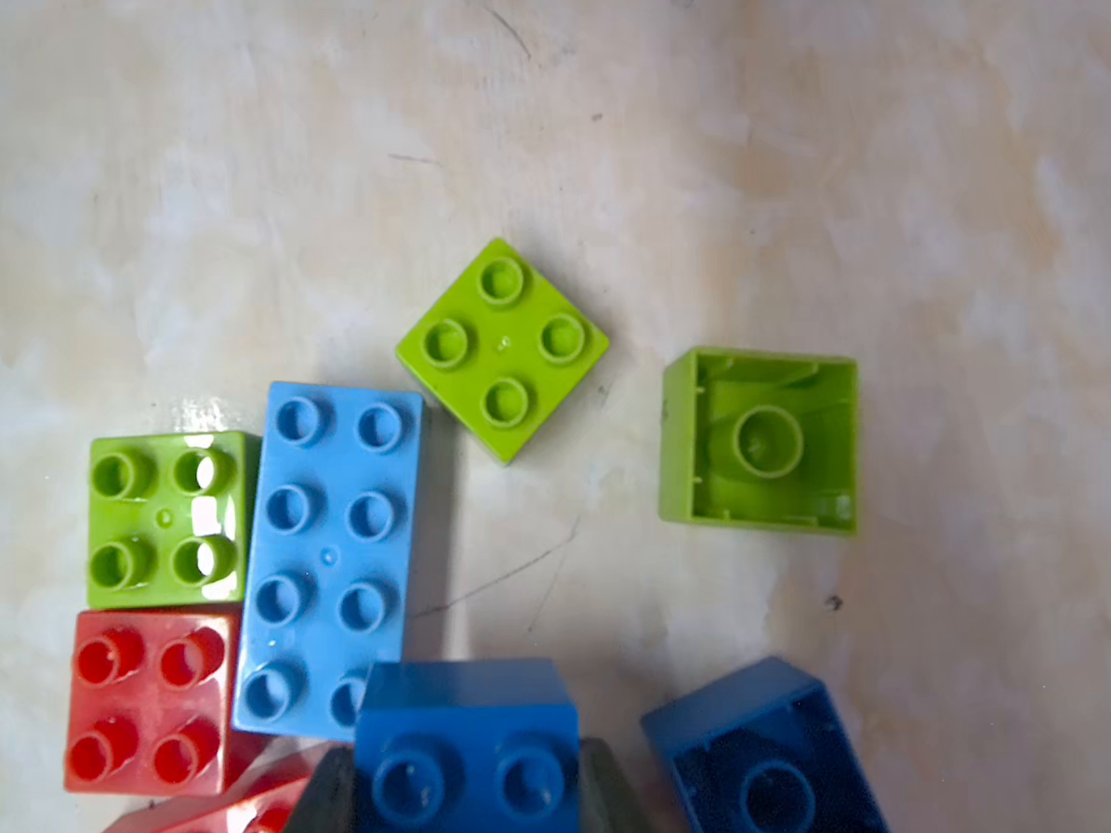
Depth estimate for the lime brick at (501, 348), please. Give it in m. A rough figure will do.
0.12
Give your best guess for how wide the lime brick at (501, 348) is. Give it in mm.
31
